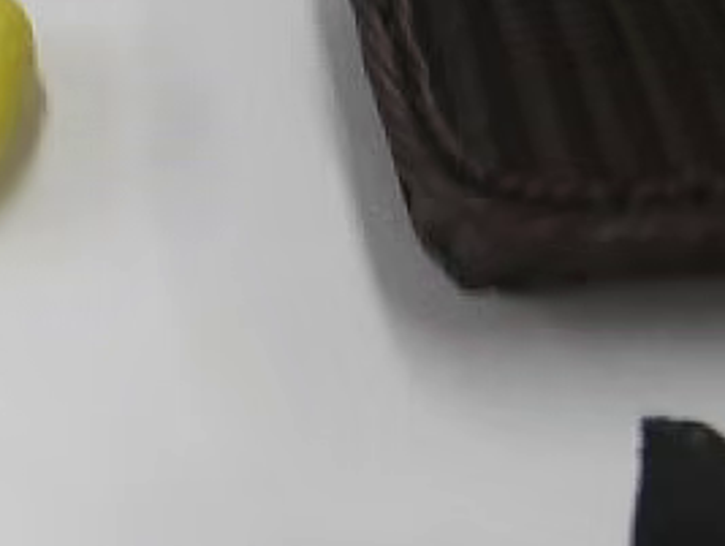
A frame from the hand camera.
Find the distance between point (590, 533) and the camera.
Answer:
That's 0.368 m.
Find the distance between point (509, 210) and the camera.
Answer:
That's 0.335 m.
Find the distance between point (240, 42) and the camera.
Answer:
That's 0.395 m.
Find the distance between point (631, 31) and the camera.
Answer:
That's 0.450 m.
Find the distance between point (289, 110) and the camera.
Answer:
That's 0.390 m.
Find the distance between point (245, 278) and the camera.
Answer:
That's 0.370 m.
